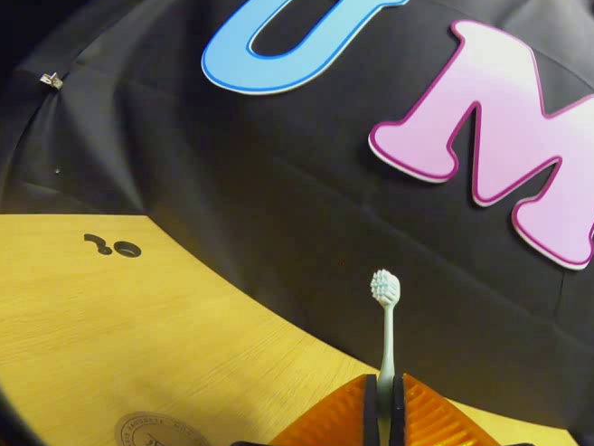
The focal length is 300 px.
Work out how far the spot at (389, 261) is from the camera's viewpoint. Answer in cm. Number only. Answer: 37.6
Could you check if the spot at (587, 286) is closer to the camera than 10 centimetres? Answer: nope
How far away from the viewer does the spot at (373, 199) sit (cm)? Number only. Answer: 36.8
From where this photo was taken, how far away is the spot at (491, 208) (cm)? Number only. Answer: 30.1
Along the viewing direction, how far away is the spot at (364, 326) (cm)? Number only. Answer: 41.6
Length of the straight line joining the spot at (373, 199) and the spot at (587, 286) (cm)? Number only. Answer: 35.2
